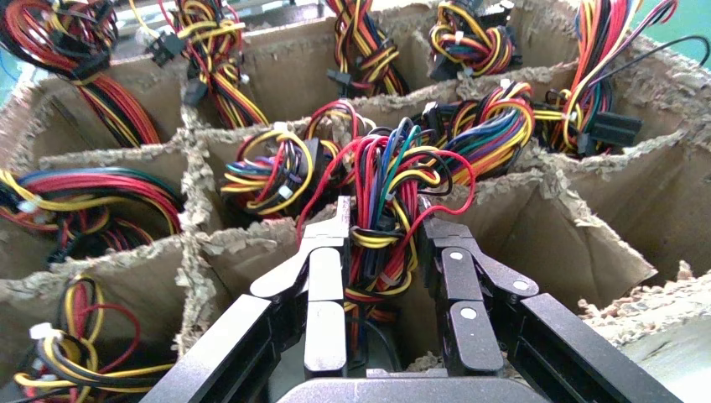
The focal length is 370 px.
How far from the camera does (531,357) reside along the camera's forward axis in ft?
0.29

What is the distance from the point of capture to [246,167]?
0.18 meters

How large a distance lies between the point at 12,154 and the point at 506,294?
264 mm

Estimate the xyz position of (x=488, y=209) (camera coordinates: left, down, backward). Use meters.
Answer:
(-0.073, 0.002, -0.204)

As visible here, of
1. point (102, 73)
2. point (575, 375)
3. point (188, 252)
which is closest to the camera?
point (575, 375)

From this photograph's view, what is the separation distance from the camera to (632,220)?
0.24m

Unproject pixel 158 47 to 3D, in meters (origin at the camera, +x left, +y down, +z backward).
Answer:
(0.115, -0.091, -0.209)

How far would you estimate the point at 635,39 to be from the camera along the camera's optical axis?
224mm

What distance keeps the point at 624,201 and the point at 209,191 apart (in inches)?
10.21

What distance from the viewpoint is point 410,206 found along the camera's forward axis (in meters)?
0.14

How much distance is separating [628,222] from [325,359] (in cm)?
25.8

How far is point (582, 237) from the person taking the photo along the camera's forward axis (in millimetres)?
175

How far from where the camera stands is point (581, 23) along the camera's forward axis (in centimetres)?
23.2

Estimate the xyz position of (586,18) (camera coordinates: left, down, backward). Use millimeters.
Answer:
(-144, -118, -228)

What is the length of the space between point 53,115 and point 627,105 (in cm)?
37.6

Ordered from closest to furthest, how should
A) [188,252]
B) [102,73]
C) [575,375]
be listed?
[575,375], [188,252], [102,73]

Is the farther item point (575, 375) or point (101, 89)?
point (101, 89)

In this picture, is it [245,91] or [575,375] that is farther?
[245,91]

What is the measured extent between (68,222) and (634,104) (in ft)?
1.11

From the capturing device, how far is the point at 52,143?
235 millimetres

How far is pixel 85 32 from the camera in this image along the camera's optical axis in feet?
0.75

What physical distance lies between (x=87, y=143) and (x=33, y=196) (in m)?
0.12

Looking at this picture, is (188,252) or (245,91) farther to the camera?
(245,91)
